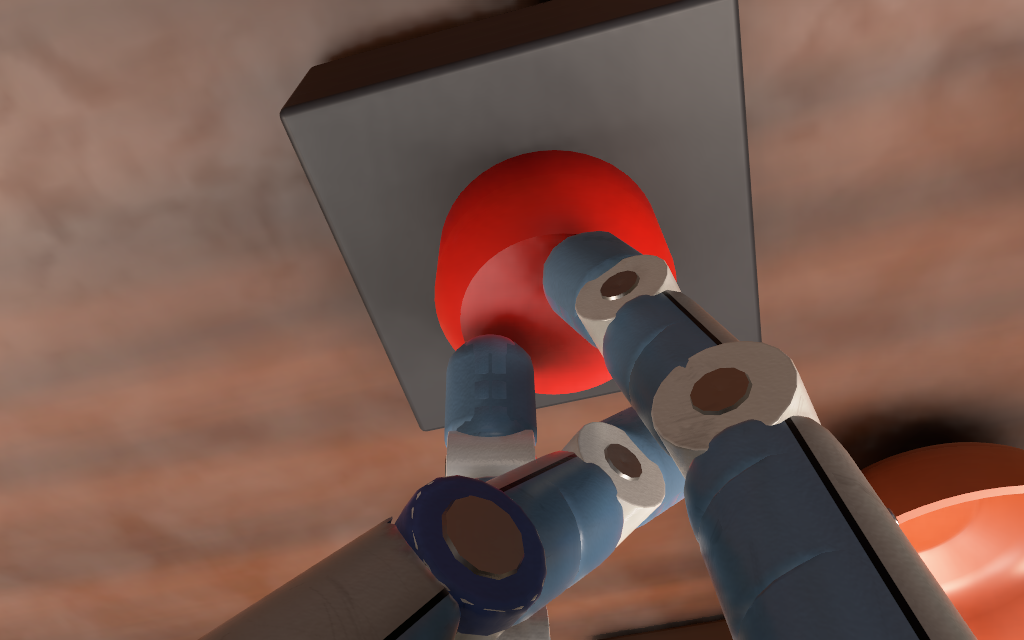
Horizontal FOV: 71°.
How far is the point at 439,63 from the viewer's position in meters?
0.15

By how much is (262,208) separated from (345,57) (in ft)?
0.17

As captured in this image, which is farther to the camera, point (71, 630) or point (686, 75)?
point (71, 630)

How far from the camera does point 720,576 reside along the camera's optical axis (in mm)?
70

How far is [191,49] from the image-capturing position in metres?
0.18

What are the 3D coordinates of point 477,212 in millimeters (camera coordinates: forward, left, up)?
(151, 7, 22)

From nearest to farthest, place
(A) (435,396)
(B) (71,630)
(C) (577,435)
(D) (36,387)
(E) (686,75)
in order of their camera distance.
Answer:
(C) (577,435) < (E) (686,75) < (A) (435,396) < (D) (36,387) < (B) (71,630)

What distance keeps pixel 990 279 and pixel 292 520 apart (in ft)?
0.86

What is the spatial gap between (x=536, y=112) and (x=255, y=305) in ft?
0.39

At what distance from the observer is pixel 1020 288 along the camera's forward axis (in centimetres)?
23.2

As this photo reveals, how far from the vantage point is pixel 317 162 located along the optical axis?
16.3 centimetres

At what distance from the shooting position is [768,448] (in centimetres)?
7.4

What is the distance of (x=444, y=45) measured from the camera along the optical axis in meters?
0.17

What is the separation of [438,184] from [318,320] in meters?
0.09

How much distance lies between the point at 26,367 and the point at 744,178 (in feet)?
0.77

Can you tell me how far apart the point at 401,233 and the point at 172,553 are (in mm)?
206

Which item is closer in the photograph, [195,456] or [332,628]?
[332,628]

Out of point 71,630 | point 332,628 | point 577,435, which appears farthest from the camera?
point 71,630

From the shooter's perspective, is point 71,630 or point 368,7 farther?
point 71,630

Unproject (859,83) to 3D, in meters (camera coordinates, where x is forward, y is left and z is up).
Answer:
(0.193, -0.093, 0.063)

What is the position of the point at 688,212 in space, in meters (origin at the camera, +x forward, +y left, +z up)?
(0.173, -0.042, 0.026)

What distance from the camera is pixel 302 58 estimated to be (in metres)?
0.19

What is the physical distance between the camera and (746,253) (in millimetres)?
179
